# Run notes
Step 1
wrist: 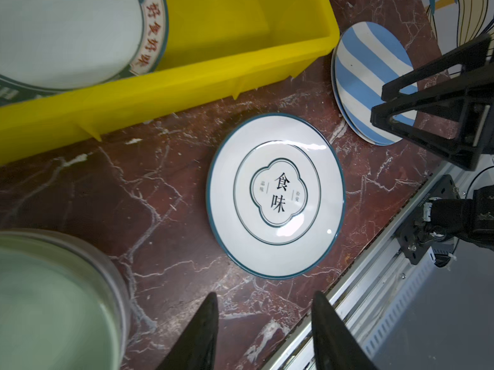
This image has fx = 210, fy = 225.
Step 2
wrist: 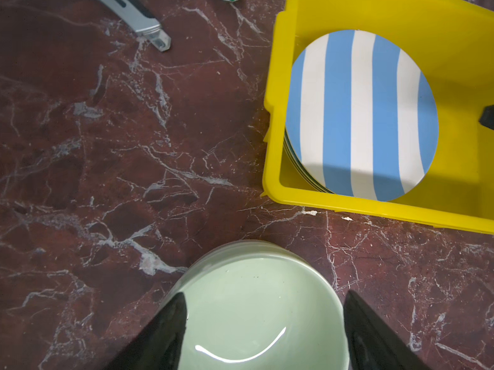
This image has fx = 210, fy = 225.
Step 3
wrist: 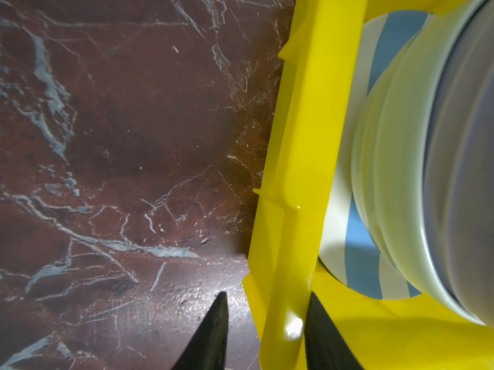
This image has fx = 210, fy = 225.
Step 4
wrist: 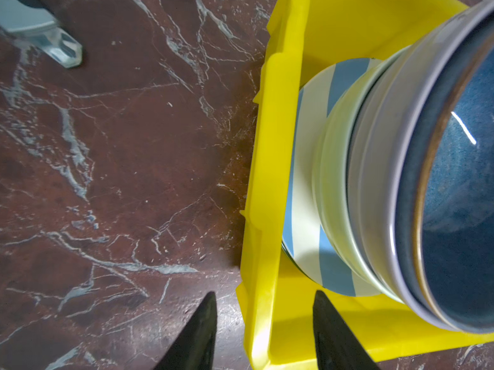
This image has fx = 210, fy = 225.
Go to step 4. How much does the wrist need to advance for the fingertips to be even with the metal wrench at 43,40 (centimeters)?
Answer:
11.9cm
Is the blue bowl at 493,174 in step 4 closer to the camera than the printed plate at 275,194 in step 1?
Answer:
yes
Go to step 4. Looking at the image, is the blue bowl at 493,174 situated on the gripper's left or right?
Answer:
right
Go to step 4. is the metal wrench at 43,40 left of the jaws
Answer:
yes
